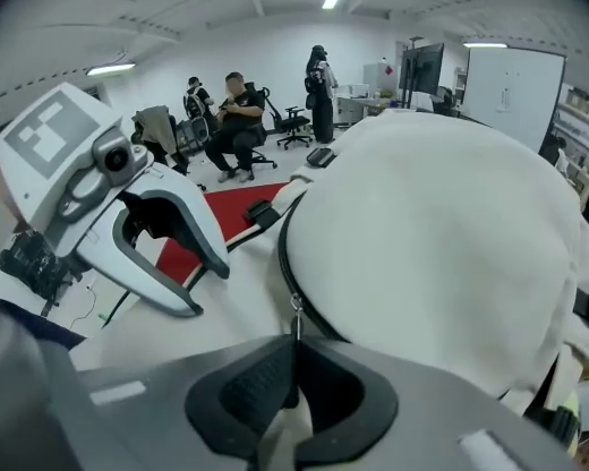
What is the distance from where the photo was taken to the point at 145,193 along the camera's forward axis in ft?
0.33

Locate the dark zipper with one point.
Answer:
(282, 245)

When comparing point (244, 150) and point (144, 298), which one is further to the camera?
point (244, 150)

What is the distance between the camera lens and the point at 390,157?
0.479ft

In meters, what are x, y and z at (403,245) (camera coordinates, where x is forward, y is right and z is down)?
(0.113, 0.081, 0.006)

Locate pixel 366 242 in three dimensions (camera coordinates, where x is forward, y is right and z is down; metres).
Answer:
(0.122, 0.054, 0.005)

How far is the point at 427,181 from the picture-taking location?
12.1 cm

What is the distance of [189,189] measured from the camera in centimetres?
12.6

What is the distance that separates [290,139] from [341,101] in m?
1.74

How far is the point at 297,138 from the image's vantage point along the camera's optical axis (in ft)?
9.91

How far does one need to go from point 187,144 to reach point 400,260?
16.199 feet

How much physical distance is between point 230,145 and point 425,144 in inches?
87.40

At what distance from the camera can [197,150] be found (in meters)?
3.72

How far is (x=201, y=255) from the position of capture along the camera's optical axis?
12.9cm

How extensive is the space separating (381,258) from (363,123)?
0.737ft

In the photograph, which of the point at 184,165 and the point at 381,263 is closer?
the point at 381,263

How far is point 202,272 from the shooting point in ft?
0.52

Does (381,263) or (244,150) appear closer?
(381,263)
